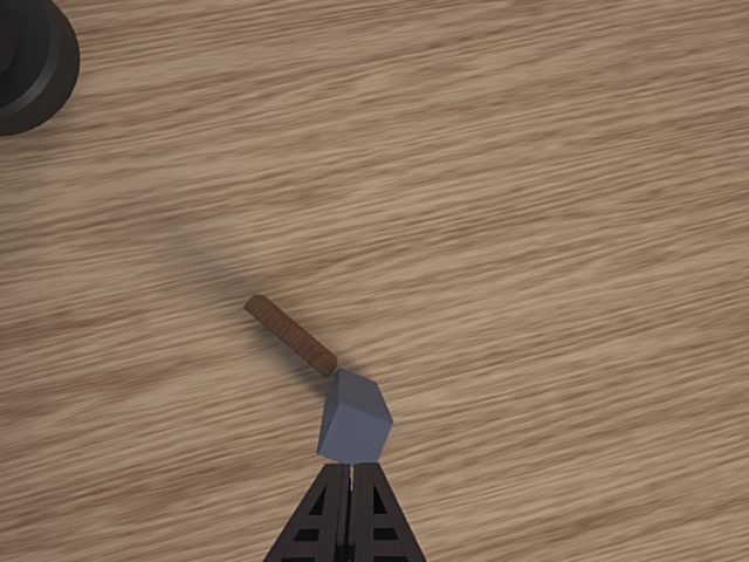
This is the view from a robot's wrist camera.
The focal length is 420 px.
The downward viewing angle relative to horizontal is 85 degrees.
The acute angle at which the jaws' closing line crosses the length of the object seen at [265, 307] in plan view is 42 degrees.
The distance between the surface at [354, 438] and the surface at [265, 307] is 3.3 inches.
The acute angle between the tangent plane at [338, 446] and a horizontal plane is 0 degrees.
